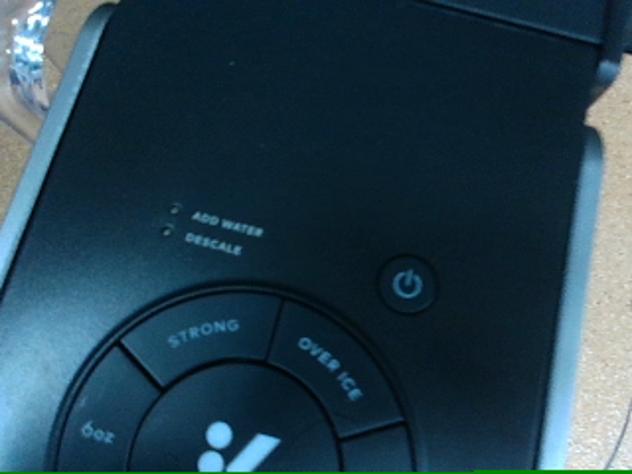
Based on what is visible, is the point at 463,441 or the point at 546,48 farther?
the point at 546,48

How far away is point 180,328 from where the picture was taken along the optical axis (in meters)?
0.117

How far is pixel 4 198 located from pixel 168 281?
377 millimetres

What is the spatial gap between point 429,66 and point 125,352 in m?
0.087

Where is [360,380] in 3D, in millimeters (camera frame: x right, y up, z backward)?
(7, -28, -116)

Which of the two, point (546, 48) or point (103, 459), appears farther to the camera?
point (546, 48)

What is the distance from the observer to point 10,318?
0.387 feet

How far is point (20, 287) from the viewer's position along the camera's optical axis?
0.119 meters

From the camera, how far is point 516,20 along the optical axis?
137 millimetres

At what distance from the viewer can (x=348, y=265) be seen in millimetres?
122

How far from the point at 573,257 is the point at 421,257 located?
31mm

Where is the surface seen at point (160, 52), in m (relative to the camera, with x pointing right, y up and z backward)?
(-0.036, 0.040, -0.133)

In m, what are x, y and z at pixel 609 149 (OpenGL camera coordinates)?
(0.212, 0.065, -0.456)

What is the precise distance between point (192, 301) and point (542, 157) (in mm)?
79

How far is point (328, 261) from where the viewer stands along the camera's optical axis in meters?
0.122

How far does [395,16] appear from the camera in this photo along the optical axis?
0.136m

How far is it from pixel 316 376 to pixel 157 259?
0.129ft

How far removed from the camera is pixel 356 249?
0.123 metres

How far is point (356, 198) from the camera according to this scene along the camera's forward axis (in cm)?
12.6

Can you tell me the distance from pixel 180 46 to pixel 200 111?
0.64 inches

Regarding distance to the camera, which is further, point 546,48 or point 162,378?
point 546,48
